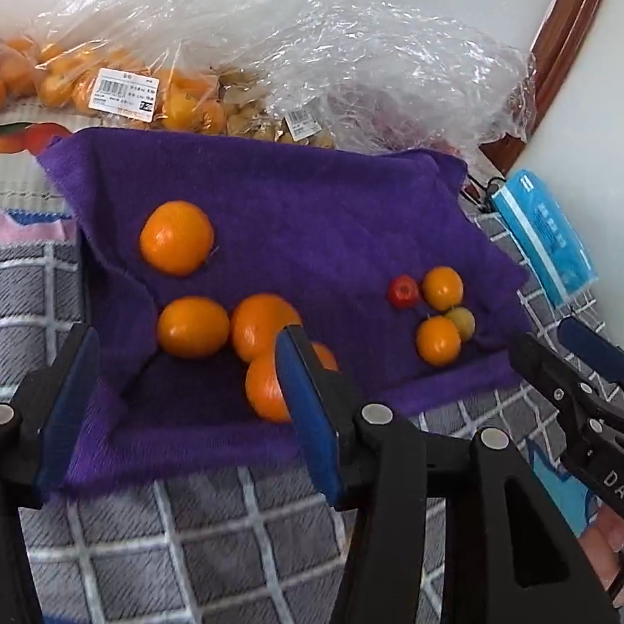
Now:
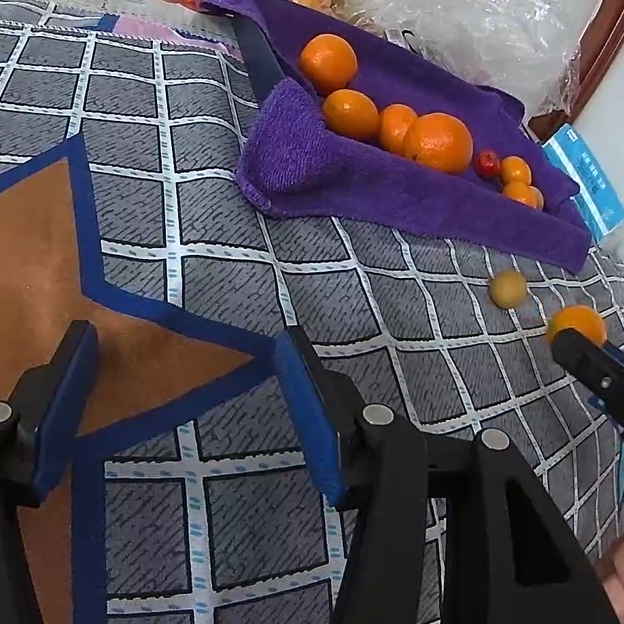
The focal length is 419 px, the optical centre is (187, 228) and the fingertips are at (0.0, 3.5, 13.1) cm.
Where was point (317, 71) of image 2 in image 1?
[158, 259]
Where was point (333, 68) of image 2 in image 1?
[176, 254]
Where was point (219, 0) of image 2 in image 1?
[47, 167]
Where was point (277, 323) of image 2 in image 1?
[84, 610]
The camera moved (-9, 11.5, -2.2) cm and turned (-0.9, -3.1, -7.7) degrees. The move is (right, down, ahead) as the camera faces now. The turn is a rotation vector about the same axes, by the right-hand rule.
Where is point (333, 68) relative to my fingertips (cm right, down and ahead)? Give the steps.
Match in image 1: (176, 254)
Lens distortion: too large to triangulate
Depth ≈ 24.6 cm
Right of the camera ≈ 9.5 cm
Down from the camera ≈ -10.4 cm
From the fingertips = (right, down, depth) − fingertips = (9.5, -10.4, 24.6) − (0.0, 3.5, 13.1) = (9.5, -13.9, 11.5) cm
Between the fingers? no
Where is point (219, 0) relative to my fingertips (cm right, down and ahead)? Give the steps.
Match in image 1: (47, 167)
Lens distortion: too large to triangulate
Depth ≈ 27.4 cm
Right of the camera ≈ 2.3 cm
Down from the camera ≈ -16.7 cm
From the fingertips = (right, down, depth) − fingertips = (2.3, -16.7, 27.4) − (0.0, 3.5, 13.1) = (2.3, -20.2, 14.3) cm
Between the fingers? no
